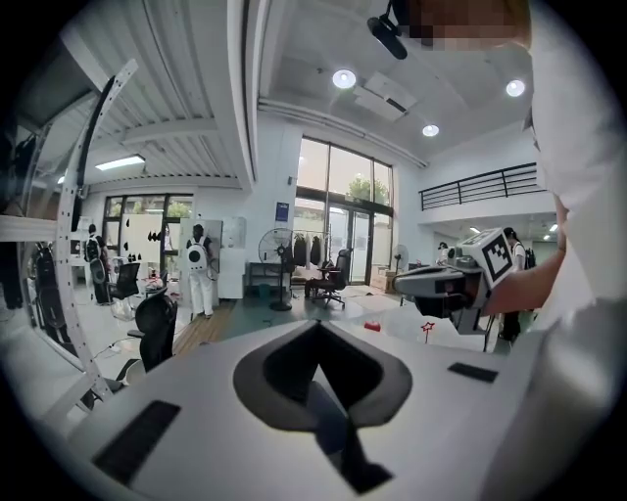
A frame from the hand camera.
point column 275, row 228 distance to camera: 3.37 metres
point column 271, row 140 distance to camera: 3.21 metres
point column 292, row 125 distance to camera: 3.36 metres
